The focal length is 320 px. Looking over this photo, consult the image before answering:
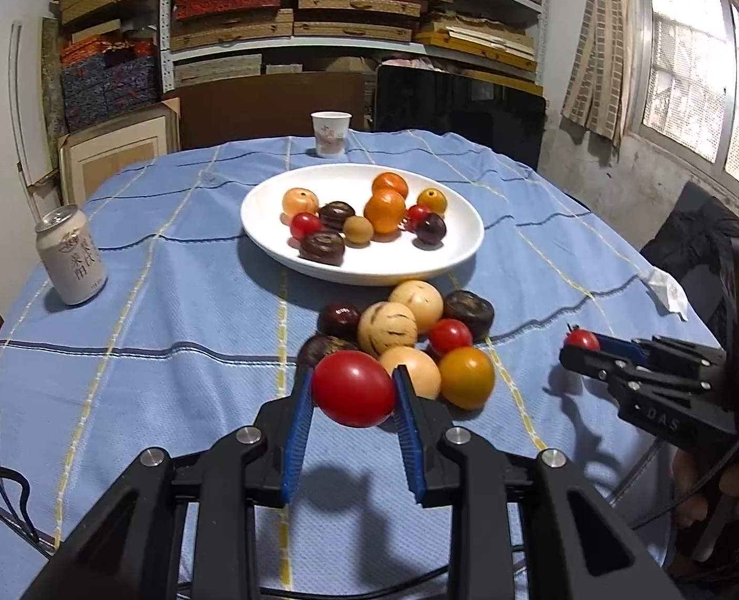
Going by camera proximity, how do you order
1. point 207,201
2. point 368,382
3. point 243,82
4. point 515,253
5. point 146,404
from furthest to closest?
1. point 243,82
2. point 207,201
3. point 515,253
4. point 146,404
5. point 368,382

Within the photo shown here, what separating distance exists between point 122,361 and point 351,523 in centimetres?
19.9

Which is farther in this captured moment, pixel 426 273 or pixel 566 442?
pixel 426 273

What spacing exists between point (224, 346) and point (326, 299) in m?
0.092

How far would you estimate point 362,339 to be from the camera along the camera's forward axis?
207 mm

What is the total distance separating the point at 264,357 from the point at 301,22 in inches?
55.98

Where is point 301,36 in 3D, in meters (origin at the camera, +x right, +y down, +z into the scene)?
(-0.269, -1.115, 0.994)

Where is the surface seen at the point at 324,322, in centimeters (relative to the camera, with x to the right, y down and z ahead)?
(-3.0, 1.5, 21.8)

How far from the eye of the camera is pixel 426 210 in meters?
0.334

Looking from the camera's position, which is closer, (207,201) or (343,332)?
(343,332)

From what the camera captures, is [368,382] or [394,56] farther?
[394,56]

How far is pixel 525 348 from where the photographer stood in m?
0.237

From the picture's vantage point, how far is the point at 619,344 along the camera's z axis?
6.97 inches

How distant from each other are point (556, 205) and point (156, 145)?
140.6 cm

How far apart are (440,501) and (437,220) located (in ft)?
0.930

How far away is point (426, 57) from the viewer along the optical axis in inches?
47.91

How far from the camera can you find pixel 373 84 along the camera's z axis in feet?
3.929

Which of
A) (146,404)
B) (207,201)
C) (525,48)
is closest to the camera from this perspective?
(146,404)

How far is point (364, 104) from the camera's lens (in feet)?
4.094

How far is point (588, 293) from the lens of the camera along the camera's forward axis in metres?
0.295

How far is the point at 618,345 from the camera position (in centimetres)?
17.7

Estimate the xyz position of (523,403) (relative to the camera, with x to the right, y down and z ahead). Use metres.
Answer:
(0.108, 0.071, 0.197)

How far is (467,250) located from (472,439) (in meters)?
0.235
